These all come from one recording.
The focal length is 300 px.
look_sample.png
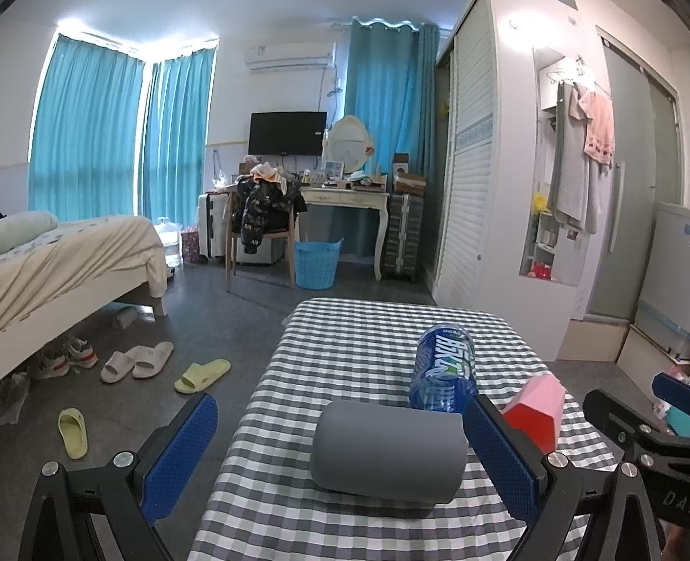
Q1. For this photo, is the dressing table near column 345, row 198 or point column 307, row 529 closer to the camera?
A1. Should be point column 307, row 529.

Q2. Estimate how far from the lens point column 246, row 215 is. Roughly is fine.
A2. 1.7 m or so.

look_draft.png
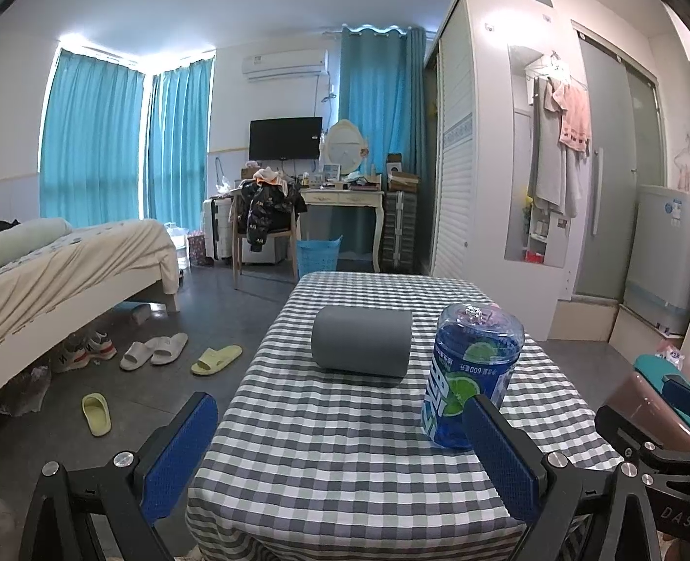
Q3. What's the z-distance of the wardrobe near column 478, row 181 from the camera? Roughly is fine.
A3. Depth: 1.3 m.

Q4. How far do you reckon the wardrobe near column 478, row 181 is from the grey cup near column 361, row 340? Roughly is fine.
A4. About 1.3 m.

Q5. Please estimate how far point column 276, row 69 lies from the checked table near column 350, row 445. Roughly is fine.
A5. Roughly 3.3 m.

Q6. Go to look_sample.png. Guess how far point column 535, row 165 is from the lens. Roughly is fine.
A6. Around 1.1 m.

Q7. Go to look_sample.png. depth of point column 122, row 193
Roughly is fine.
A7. Looks like 2.6 m.

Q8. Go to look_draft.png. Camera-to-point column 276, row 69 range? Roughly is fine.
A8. 2.5 m, roughly.

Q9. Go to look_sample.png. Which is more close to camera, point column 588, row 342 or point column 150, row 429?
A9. It's point column 150, row 429.

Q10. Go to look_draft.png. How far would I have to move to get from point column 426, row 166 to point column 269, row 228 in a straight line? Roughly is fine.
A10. I get 1.6 m.

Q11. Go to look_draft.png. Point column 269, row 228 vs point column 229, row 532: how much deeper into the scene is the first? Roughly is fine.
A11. 1.8 m, approximately.

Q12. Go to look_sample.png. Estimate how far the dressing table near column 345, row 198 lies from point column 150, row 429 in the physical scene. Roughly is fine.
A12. Approximately 2.0 m.

